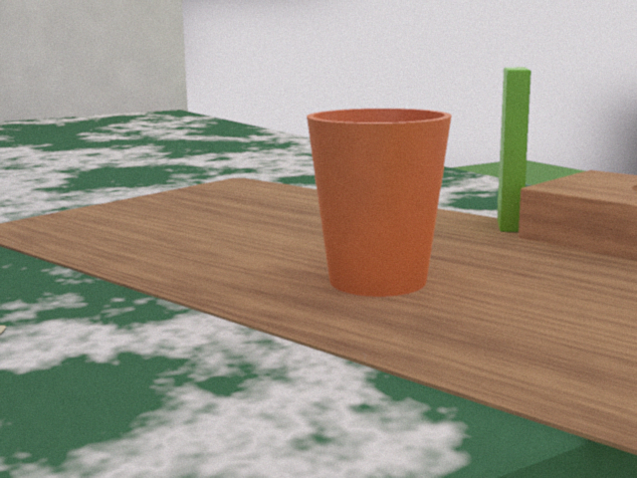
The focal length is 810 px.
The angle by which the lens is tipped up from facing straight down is 75 degrees.
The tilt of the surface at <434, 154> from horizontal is 83 degrees.
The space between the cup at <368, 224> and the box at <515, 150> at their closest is 0.089 m.
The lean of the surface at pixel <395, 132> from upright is 7 degrees.
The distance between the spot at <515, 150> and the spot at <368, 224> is 0.152 m.
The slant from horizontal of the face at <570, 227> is 90 degrees.
